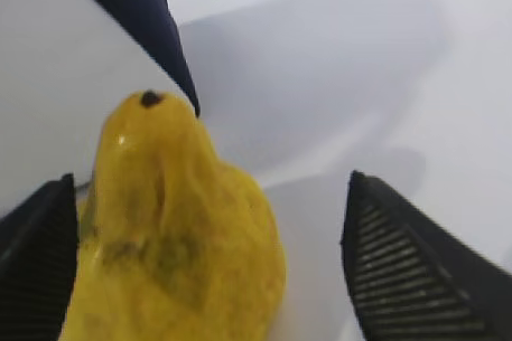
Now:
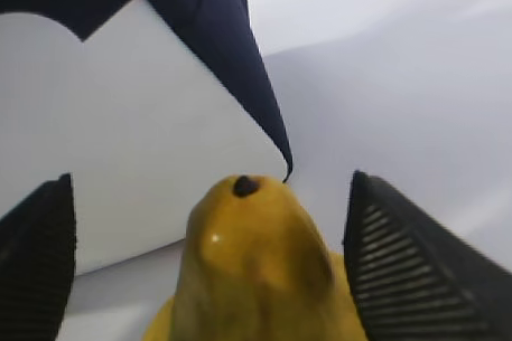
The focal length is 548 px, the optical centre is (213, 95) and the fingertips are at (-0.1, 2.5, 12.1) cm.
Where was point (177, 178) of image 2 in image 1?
[87, 114]
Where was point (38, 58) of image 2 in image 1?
out of view
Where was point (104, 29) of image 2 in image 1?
out of view
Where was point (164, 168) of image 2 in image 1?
[74, 105]
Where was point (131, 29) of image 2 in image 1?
out of view
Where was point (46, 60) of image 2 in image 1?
out of view
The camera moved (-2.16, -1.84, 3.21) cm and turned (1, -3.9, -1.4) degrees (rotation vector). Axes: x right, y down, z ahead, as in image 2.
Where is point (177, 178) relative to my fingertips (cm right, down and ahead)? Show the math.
In image 1: (87, 114)
Lens distortion: small
Corrected for the turn = (87, 114) rotated by (-1, 3.9, 1.4) degrees = (125, 121)
Shift in y = 121 − 178 = -57 px
Pixels from centre = 121 − 95 = 26 px
Depth = (focal length × move down − pixels from centre × move ahead) ÷ shift = (548 × (-1.84) − 26 × 3.21) ÷ (-57) = (-1008.32 − 83.46) ÷ (-57) = -1091.78 ÷ (-57) = 19.2 cm
Right of the camera = (x − centre x) × depth ÷ focal length = (177 − 213) × 19.2 ÷ 548 = -1.3 cm
Down from the camera = (y − centre y) × depth ÷ focal length = (178 − 95) × 19.2 ÷ 548 = 2.9 cm
From the fingertips = (right, down, depth) − fingertips = (-1.3, 2.9, 19.2) − (-0.1, 2.5, 12.1) = (-1.2, 0.4, 7.1) cm
Between the fingers? no
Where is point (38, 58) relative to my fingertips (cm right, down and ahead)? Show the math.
In image 1: out of view, so can't triangulate
Depth by eye ≈ 14.5 cm
Right of the camera = (x − centre x) × depth ÷ focal length = (38 − 213) × 14.5 ÷ 548 = -4.6 cm
Down from the camera = (y − centre y) × depth ÷ focal length = (58 − 95) × 14.5 ÷ 548 = -1.0 cm
From the fingertips = (right, down, depth) − fingertips = (-4.6, -1.0, 14.5) − (-0.1, 2.5, 12.1) = (-4.5, -3.5, 2.4) cm
Between the fingers? no
